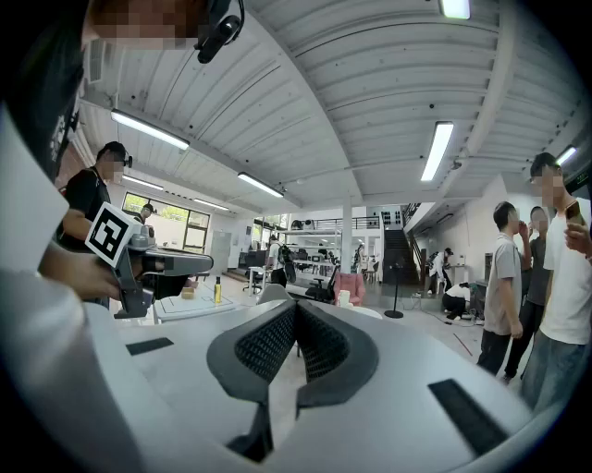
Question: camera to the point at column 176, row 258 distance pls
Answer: 0.16 m

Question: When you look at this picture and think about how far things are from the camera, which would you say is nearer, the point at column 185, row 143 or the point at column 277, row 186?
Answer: the point at column 185, row 143

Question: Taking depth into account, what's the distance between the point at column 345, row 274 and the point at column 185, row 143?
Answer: 3.76 m

